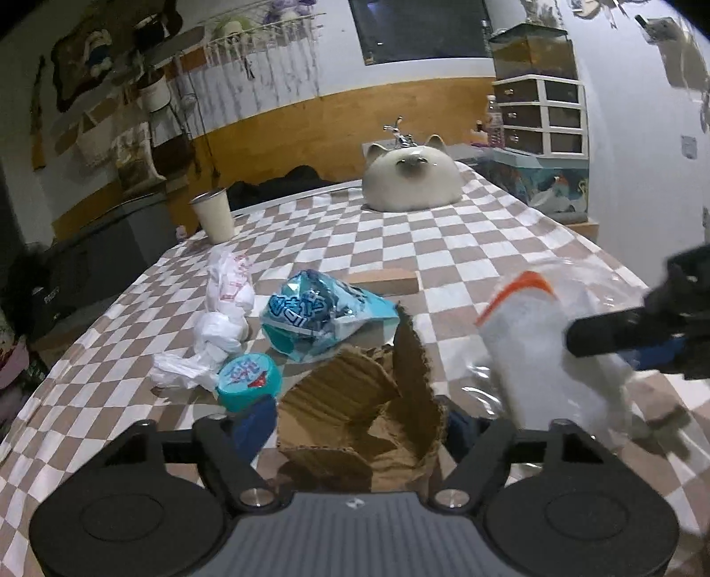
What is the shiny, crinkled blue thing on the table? It looks like a crumpled snack bag or wrapper.
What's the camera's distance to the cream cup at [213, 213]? In camera coordinates, the cream cup at [213, 213] has a depth of 59.1 cm.
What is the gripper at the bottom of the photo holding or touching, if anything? It seems to have a torn piece of brown cardboard between its fingers.
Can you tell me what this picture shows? A gripper reaches over a table with a checked cloth, where there are torn cardboard, crumpled wrappers, a teal lid, a cup and a cream animal-shaped container, with bags hanging on the wall behind.
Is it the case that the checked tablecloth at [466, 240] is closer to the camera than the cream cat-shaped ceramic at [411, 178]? Yes.
